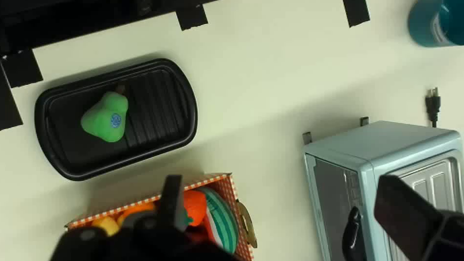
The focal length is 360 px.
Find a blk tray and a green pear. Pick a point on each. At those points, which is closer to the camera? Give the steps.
Blk tray: at (154, 106), depth: about 61.7 cm
Green pear: at (105, 118), depth: about 54.2 cm
Comparison: 54.2 < 61.7
Closer to the camera: green pear
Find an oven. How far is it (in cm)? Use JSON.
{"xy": [370, 149], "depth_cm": 54.9}
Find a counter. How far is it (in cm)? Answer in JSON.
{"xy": [251, 86], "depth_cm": 66.3}
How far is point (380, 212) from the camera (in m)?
0.157
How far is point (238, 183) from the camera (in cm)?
68.7
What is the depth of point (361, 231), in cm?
53.6
